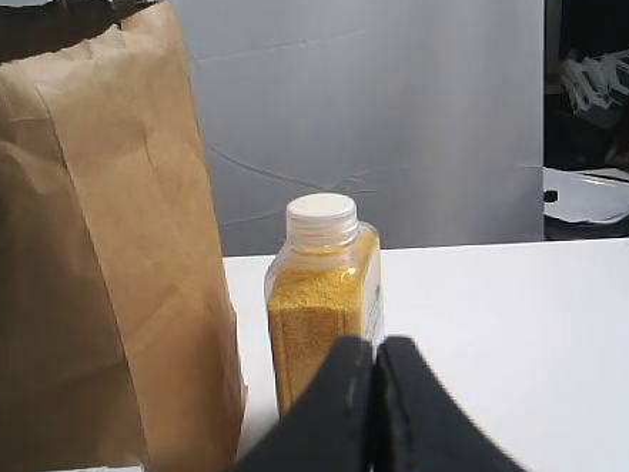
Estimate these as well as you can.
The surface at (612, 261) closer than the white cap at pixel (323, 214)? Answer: No
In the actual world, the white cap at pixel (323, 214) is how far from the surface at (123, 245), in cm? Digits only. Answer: 11.1
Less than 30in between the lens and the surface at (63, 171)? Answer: Yes
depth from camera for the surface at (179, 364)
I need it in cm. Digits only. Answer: 36.4
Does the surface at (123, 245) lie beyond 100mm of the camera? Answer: Yes
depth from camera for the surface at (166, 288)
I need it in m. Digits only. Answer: 0.350
